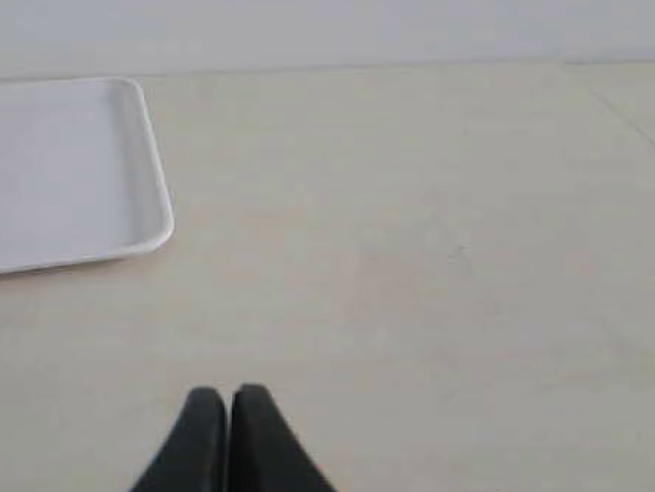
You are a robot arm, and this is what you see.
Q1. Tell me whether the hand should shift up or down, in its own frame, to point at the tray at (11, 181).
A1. down

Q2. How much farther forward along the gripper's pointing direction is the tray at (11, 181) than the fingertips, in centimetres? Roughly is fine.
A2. around 40 centimetres

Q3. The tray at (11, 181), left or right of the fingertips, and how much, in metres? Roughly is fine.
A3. left 0.15 metres

